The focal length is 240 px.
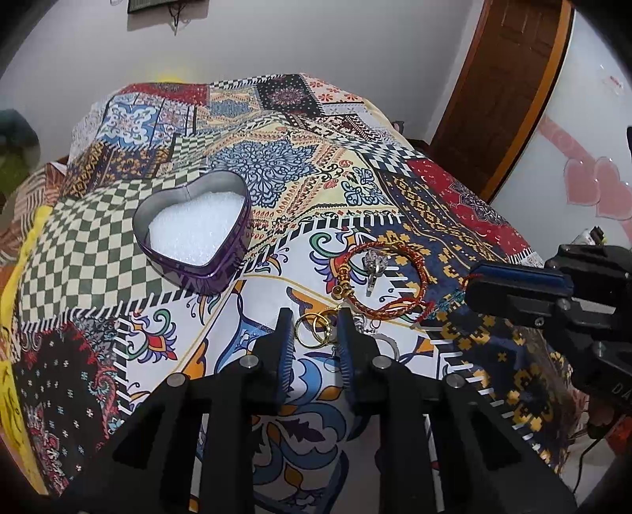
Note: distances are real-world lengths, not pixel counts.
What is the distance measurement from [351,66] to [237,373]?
1665 millimetres

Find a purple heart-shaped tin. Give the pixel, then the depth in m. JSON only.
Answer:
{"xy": [195, 237], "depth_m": 0.160}

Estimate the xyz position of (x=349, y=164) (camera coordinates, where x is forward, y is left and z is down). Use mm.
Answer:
(229, -33, -90)

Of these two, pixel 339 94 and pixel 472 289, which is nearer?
pixel 472 289

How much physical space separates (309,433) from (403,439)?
55mm

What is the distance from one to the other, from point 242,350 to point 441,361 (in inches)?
4.23

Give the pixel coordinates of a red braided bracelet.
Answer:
(381, 278)

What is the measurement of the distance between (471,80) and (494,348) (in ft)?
7.059

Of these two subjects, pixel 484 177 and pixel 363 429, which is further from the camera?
pixel 484 177

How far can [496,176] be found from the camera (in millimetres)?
914

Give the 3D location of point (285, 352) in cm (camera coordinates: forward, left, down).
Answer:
(8.8, 1.2, 3.8)

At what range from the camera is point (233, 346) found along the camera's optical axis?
121 millimetres

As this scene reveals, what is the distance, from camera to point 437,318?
0.132m

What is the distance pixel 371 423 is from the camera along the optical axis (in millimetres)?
88

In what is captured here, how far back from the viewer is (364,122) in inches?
21.07

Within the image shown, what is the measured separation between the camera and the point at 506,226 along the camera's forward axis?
254mm

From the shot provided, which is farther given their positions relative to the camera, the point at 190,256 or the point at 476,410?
the point at 190,256

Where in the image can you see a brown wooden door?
(509, 79)

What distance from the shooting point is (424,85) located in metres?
1.447

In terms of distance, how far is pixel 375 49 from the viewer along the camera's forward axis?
1108 mm
